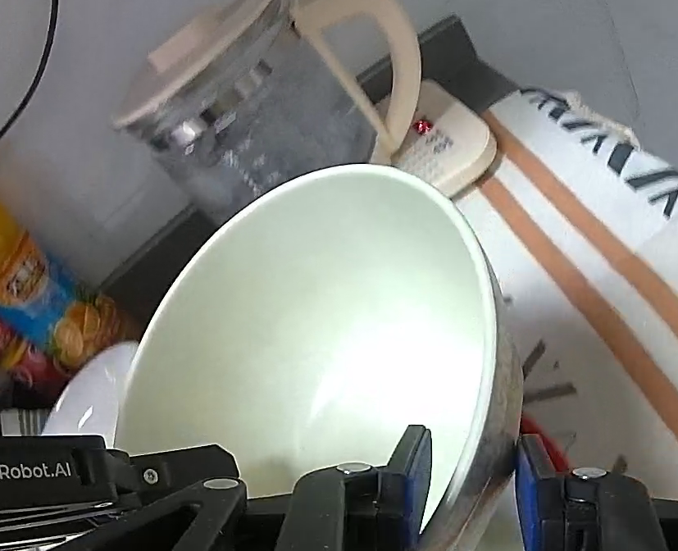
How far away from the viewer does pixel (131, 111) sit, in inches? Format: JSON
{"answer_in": 15}
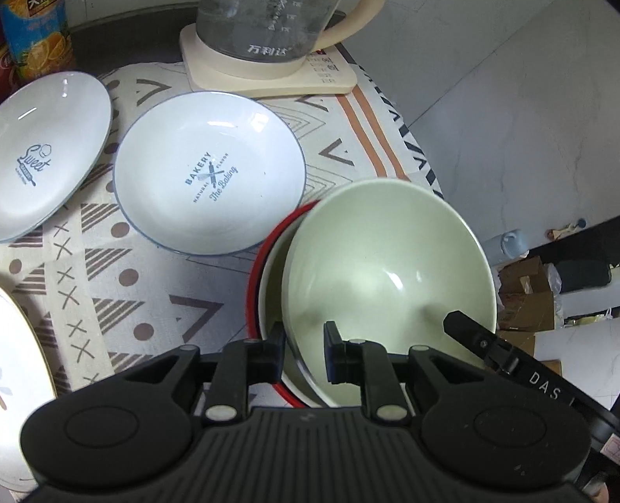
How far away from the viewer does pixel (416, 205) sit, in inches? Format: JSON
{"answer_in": 7}
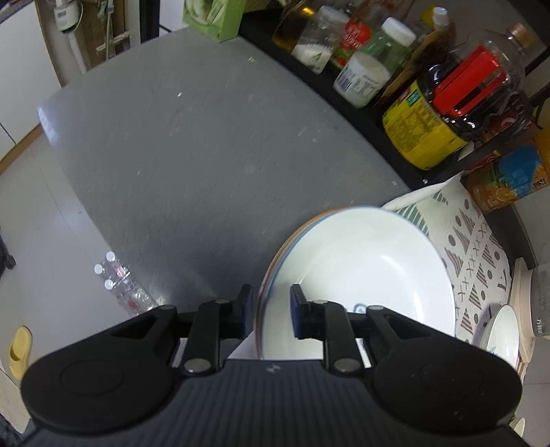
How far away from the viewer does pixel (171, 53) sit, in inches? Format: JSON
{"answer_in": 10}
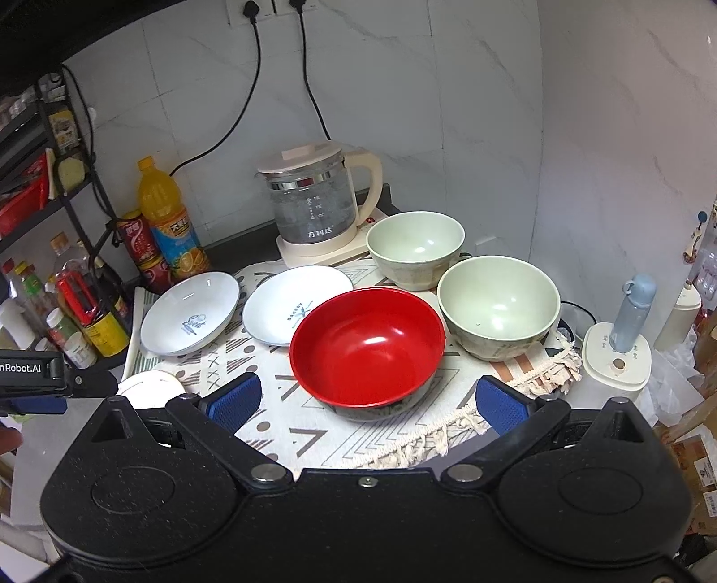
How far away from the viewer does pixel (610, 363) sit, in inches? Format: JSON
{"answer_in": 24}
